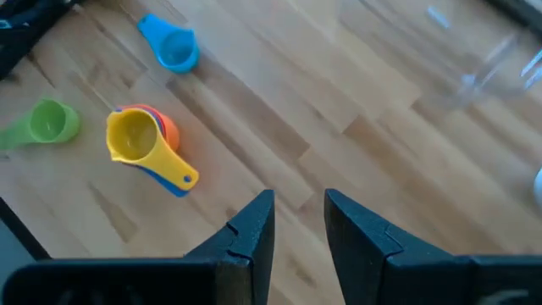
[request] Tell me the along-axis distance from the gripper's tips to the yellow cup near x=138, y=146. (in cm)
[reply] 27.2 centimetres
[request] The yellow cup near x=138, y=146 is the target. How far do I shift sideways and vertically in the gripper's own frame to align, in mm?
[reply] 208 millimetres left, 73 millimetres down
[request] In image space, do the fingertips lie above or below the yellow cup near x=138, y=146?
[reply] below
